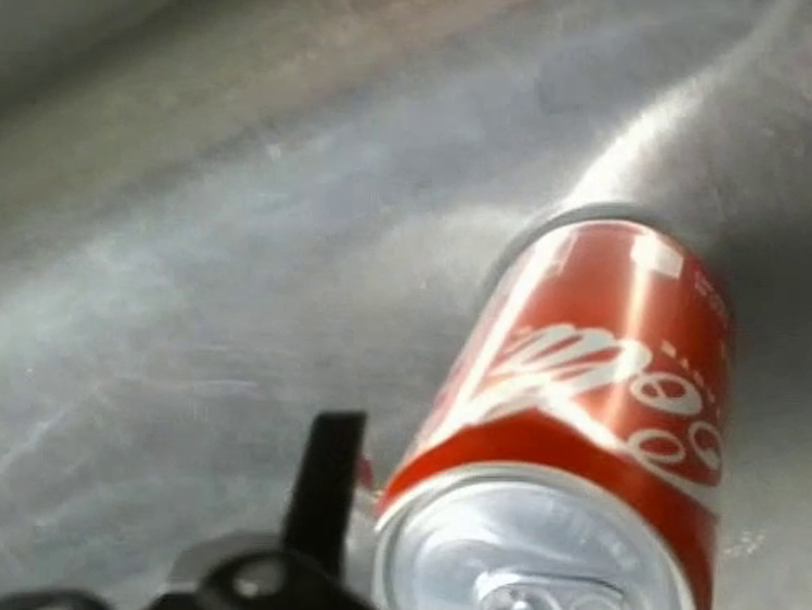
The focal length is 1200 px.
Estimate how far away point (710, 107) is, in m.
0.251
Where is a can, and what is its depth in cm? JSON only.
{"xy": [542, 548], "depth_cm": 18.3}
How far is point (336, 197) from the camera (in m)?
0.282
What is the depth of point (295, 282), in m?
0.295
